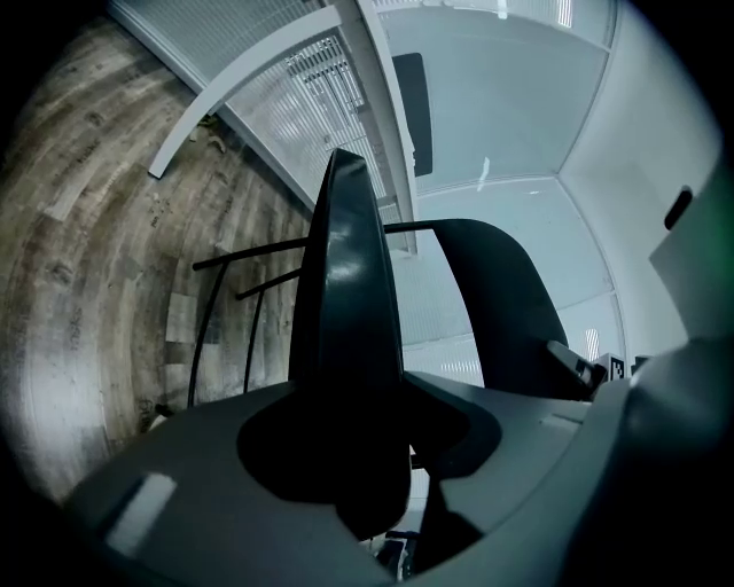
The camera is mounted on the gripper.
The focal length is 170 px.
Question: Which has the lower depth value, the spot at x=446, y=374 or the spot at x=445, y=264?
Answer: That's the spot at x=446, y=374.

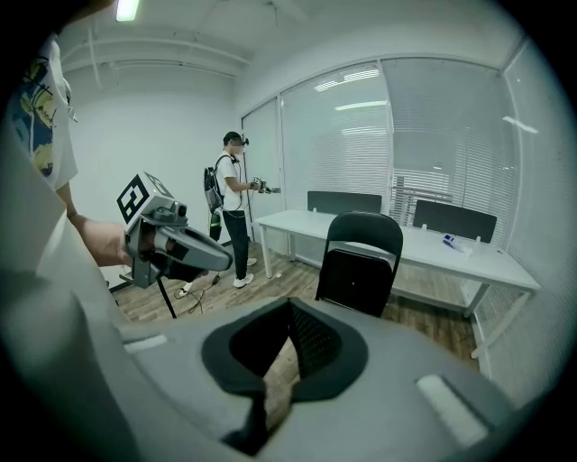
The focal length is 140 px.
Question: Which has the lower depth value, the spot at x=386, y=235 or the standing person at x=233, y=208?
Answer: That's the spot at x=386, y=235.

